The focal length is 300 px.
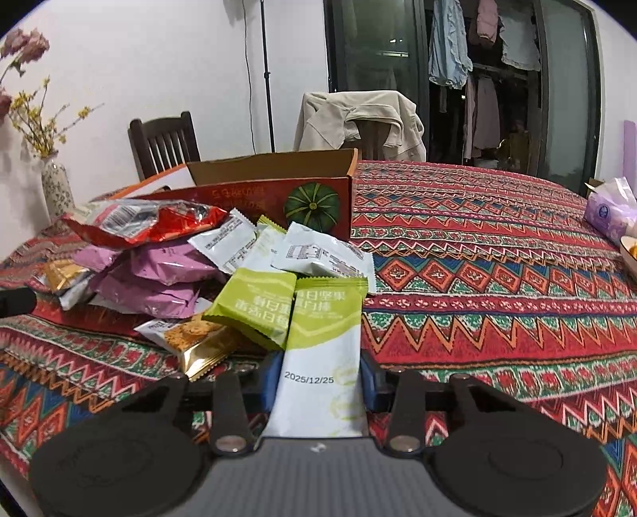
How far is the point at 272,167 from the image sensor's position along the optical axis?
48.6 centimetres

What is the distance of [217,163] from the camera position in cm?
49.4

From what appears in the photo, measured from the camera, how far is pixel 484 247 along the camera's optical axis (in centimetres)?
28.9

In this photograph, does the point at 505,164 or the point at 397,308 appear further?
the point at 505,164

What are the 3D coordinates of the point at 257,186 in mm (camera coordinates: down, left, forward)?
(-102, 62, 282)

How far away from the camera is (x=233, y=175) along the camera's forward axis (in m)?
0.50

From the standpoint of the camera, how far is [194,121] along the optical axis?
3.696 feet

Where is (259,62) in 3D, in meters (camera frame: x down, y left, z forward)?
(-1.422, 0.375, 1.449)

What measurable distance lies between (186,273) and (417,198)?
361mm

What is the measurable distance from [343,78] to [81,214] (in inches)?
80.76

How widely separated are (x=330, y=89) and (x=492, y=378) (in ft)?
6.81

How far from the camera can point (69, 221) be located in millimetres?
165

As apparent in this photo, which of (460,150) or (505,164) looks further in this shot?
(505,164)

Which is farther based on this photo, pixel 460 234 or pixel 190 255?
pixel 460 234

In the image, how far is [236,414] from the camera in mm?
67

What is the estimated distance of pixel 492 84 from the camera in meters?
2.26

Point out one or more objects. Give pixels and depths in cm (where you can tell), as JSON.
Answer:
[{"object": "box", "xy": [279, 195], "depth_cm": 28.6}, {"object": "long green-and-white snack packet", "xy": [323, 358], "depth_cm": 12.8}, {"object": "purple tissue pack", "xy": [609, 211]}]

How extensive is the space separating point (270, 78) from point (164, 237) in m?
1.86
